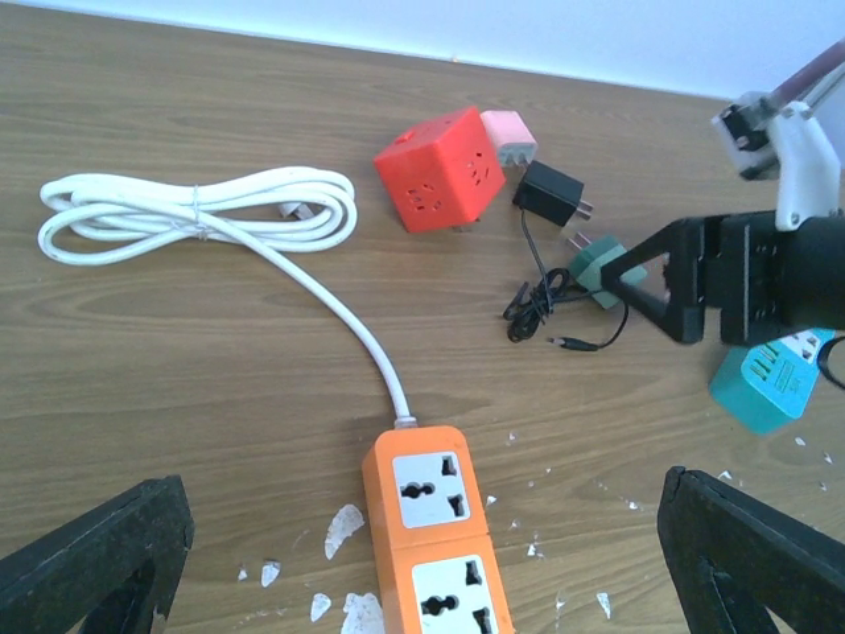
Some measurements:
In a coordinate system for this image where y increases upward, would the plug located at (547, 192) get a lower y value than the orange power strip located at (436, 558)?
no
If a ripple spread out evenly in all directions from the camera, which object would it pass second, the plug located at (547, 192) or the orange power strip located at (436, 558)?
the plug
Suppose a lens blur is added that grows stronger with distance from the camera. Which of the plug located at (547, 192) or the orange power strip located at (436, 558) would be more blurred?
the plug
